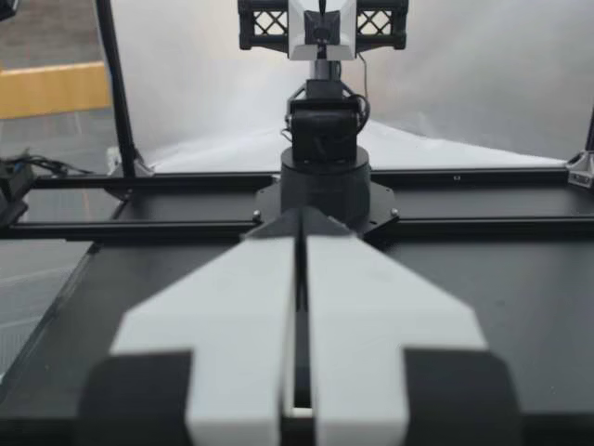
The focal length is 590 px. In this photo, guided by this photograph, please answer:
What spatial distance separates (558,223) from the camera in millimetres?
744

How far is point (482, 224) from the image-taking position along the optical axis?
2.452 ft

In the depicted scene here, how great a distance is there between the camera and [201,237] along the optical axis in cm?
75.3

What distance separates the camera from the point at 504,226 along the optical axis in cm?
74.6
